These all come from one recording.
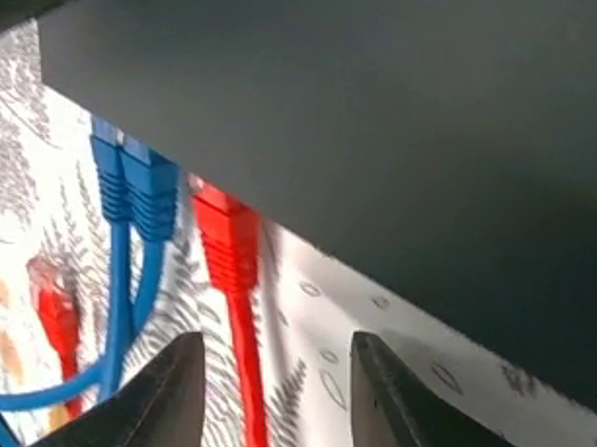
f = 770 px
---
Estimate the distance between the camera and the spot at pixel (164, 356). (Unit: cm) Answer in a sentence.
The camera is 12.7 cm from the spot at pixel (164, 356).
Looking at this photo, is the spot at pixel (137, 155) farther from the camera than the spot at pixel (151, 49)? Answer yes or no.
Yes.
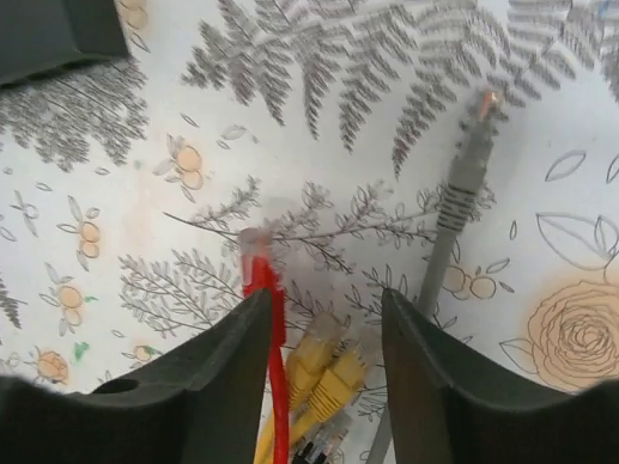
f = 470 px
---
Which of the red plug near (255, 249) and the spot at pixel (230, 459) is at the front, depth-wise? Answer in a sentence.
That's the spot at pixel (230, 459).
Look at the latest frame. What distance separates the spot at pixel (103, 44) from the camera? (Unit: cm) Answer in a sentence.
The depth is 16.5 cm.
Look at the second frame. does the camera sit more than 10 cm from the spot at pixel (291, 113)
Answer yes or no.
Yes.
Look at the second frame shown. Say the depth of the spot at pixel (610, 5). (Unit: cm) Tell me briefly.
12.3 cm or so.
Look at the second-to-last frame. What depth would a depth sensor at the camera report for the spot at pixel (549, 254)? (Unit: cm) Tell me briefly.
Around 8.9 cm.
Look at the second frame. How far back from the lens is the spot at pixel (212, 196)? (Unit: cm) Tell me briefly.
17.8 cm, roughly.
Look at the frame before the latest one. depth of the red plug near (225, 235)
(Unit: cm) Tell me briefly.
16.1 cm.
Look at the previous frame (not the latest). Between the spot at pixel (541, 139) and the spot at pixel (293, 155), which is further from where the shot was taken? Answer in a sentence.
It's the spot at pixel (293, 155).
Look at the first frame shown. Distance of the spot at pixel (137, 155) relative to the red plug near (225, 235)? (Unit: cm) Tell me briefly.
3.3 cm
